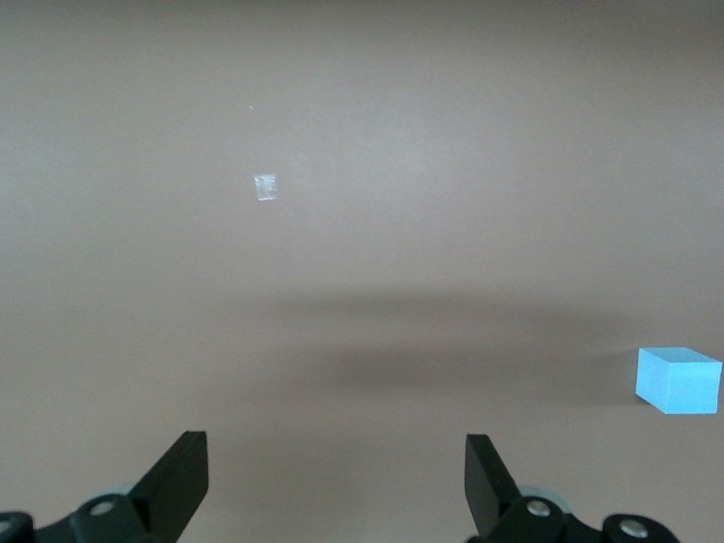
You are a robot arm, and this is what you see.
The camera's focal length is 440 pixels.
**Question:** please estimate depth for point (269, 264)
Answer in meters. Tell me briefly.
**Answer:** Point (269, 264) has a depth from the camera of 0.537 m.

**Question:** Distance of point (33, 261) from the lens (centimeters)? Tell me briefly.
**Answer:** The distance from the camera to point (33, 261) is 54.2 cm.

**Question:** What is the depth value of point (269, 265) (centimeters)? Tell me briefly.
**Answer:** The estimated depth of point (269, 265) from the camera is 53.7 cm.

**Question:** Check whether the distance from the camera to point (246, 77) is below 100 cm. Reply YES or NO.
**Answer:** YES

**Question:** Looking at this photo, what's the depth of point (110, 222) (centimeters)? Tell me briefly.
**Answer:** Point (110, 222) is at a depth of 53.2 cm.

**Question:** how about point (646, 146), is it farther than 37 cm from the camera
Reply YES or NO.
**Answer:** YES

